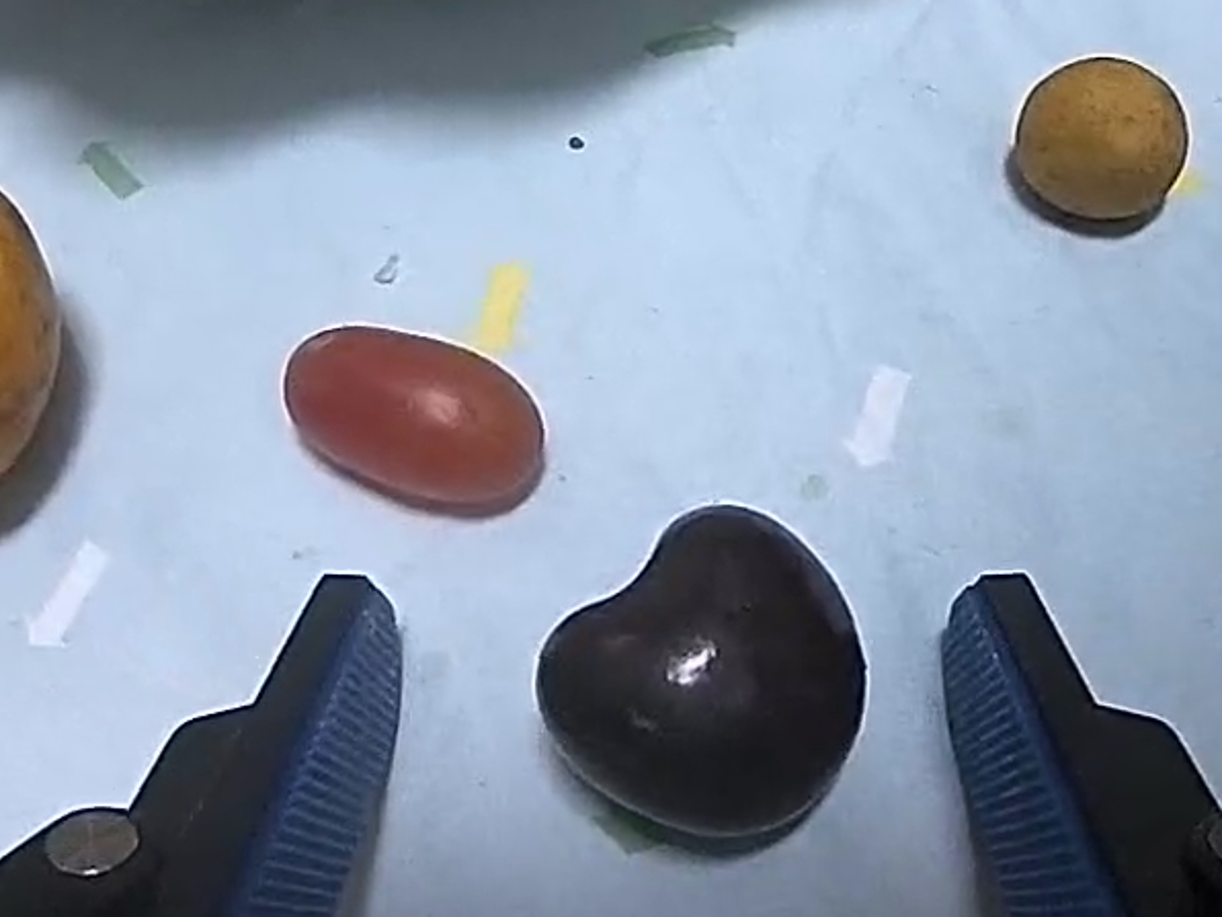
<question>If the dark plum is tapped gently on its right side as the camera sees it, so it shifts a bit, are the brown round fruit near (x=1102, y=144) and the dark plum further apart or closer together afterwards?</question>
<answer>Further apart</answer>
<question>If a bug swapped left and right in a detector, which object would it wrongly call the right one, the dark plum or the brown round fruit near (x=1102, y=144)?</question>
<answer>The dark plum</answer>
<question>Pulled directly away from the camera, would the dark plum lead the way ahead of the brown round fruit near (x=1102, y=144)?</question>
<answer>No</answer>
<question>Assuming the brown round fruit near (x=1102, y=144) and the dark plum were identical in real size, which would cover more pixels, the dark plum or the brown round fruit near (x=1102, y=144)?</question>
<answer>The dark plum</answer>
